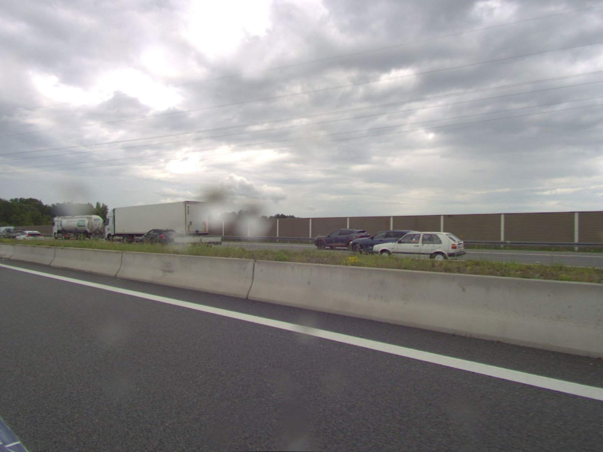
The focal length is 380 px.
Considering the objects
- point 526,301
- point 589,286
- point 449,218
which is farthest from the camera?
point 449,218

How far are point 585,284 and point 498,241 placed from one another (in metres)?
31.7

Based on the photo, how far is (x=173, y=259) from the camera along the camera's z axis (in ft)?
32.3

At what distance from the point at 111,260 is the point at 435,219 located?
30989 millimetres

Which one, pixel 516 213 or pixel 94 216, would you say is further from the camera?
pixel 94 216

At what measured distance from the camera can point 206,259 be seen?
8955 mm

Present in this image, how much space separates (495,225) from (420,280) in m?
31.4

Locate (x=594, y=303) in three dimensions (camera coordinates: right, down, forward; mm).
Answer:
(3368, 861, 4535)

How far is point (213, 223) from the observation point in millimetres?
33591

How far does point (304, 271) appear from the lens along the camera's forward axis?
7.12 m

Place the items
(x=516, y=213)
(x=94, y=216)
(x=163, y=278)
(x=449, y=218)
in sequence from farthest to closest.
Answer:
(x=94, y=216), (x=449, y=218), (x=516, y=213), (x=163, y=278)

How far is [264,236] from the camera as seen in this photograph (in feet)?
161

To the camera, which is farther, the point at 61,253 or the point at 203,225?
the point at 203,225

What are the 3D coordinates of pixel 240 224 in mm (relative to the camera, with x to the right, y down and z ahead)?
(-8476, -253, 51368)

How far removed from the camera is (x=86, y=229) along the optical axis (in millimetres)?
55764

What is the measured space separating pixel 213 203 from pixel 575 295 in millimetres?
31319

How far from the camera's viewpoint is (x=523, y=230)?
32.1 m

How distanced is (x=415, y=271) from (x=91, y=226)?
194 feet

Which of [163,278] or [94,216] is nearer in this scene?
[163,278]

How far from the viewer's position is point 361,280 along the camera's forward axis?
6334mm

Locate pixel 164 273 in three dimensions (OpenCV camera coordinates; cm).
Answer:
(-374, 126, 1005)

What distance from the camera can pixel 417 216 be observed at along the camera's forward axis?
123 ft

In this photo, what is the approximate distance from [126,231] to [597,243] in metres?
41.2
